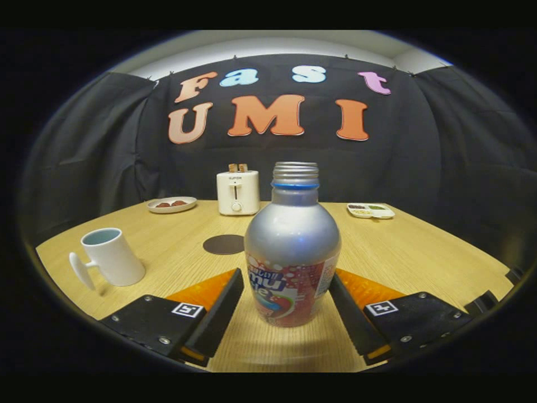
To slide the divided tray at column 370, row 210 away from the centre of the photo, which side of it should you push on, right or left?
left
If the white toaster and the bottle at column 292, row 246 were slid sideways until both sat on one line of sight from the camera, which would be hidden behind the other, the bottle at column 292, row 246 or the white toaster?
the white toaster
